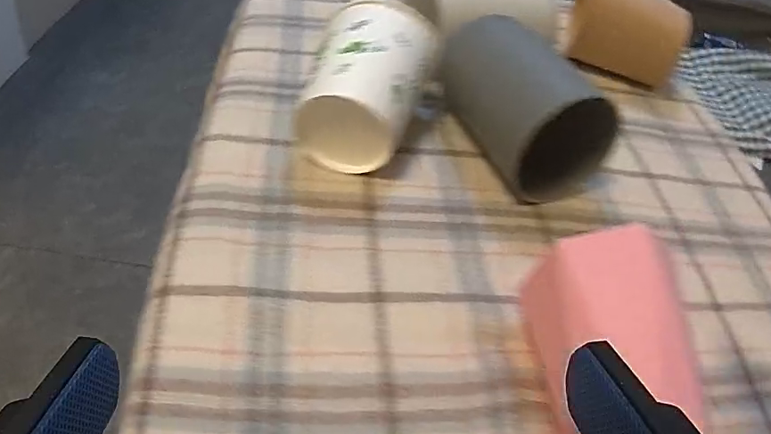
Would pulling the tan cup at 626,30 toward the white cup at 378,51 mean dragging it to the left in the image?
yes
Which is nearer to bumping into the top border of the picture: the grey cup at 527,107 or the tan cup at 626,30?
the tan cup
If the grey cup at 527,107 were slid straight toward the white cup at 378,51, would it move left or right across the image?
left
